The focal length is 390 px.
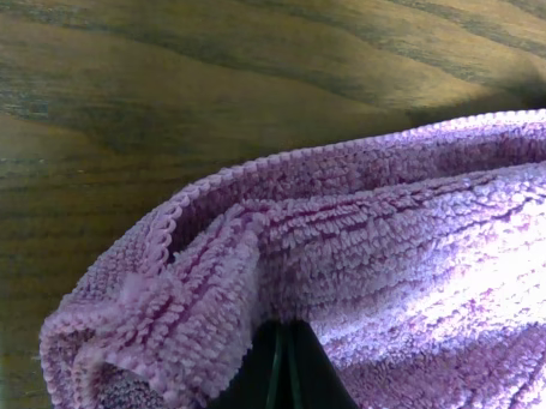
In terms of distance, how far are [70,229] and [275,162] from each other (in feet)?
0.149

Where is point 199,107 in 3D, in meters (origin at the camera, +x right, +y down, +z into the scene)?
(-0.016, -0.021, 0.086)

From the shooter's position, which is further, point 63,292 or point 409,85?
point 409,85

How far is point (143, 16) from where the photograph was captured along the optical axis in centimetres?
7.9

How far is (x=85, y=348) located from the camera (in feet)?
0.235

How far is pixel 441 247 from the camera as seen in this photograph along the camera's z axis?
0.092m

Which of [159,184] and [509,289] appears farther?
[509,289]

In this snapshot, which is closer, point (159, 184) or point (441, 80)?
point (159, 184)

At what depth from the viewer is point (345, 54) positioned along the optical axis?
0.315ft

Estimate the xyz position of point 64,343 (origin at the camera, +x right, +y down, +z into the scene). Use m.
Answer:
(-0.040, 0.027, 0.075)

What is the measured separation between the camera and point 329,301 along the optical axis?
8.7 cm

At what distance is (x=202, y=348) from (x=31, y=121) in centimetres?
5.3

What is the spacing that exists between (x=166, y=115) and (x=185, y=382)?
52 millimetres

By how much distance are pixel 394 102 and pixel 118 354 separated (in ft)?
0.286

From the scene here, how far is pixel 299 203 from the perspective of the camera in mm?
87

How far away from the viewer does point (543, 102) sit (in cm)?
12.4

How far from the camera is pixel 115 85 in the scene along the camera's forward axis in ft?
0.259

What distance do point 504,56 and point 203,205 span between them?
0.101 m

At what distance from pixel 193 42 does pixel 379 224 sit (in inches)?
2.24

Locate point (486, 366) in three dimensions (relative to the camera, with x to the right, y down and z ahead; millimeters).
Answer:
(64, 49, 115)

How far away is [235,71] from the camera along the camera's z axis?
8.7 cm
